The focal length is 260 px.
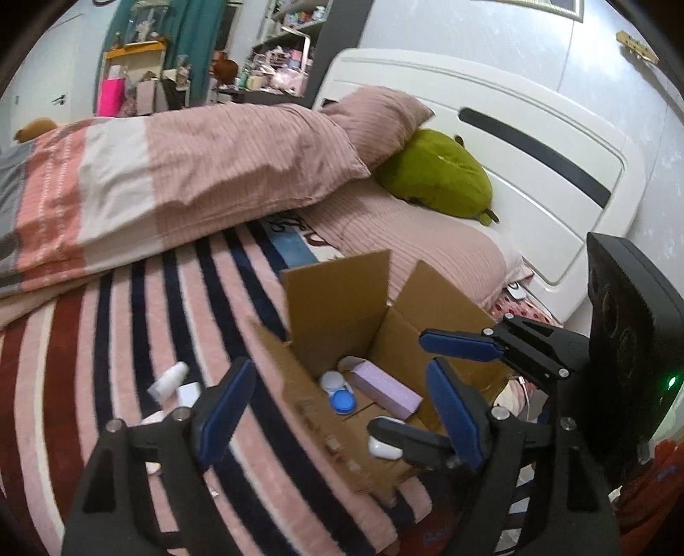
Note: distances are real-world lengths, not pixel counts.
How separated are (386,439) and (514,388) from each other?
400 mm

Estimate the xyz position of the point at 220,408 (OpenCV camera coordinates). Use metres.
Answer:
(-0.042, 0.042, 0.079)

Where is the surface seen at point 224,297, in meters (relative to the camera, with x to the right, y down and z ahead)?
(-0.186, 0.013, 0.391)

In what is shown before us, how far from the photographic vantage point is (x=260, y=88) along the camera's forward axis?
3.666 ft

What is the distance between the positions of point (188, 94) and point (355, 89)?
1809mm

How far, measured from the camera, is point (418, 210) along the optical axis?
631mm

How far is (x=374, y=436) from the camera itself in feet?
0.407

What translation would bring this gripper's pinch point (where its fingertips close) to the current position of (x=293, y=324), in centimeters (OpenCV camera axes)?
(-4.2, -0.3, 10.0)

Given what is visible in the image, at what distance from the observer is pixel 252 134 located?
43.7 centimetres

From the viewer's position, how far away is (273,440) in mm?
252

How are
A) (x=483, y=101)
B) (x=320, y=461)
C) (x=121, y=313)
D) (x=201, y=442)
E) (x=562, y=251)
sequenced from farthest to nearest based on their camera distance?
1. (x=483, y=101)
2. (x=562, y=251)
3. (x=121, y=313)
4. (x=320, y=461)
5. (x=201, y=442)

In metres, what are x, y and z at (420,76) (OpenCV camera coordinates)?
(0.295, -0.788, 0.699)

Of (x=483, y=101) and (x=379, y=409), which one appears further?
(x=483, y=101)

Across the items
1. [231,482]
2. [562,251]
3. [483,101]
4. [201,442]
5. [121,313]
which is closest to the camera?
[201,442]

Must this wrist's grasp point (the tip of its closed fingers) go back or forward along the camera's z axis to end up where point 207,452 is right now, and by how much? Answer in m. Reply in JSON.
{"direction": "back", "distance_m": 0.069}

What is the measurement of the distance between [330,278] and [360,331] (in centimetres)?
9.6

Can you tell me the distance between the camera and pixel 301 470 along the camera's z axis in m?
0.233

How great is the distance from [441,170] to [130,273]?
71.7 centimetres

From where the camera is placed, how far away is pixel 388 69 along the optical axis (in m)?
0.795

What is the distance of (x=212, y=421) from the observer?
2.80 inches

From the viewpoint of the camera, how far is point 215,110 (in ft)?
1.418

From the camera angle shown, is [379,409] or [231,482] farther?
[379,409]

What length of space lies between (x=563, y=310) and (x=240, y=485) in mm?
774

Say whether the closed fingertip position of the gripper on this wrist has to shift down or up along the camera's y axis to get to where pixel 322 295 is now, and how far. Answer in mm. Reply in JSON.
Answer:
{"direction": "up", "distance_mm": 29}

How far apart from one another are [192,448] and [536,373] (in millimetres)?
180

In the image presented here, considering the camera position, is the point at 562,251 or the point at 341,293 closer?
the point at 341,293

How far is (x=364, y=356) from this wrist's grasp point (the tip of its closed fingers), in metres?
0.240
